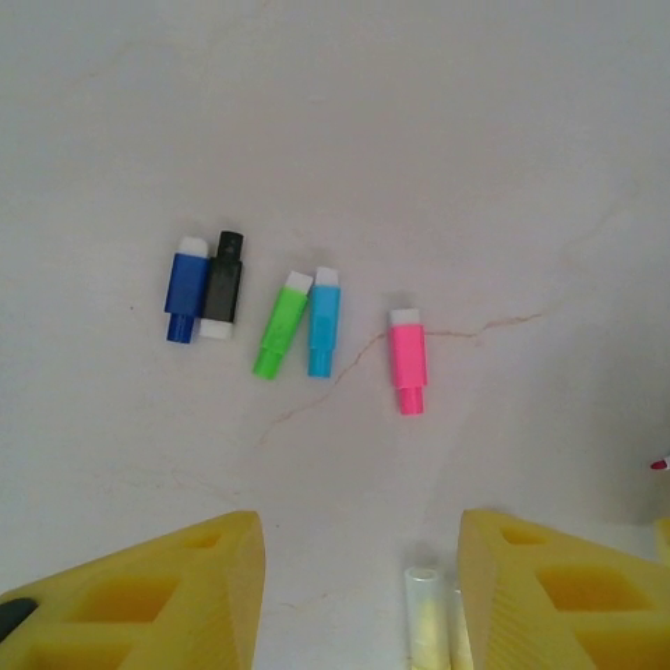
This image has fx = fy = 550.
Prompt: How far would my fingertips travel in a straight line to get to the pink pen cap seen at 405,328?
Response: It measures 0.127m.

Prompt: am i left of the blue pen cap seen at 325,293
Response: no

Prompt: how far forward must the claw go to be level with the blue pen cap seen at 325,293
Response: About 0.125m, forward only.

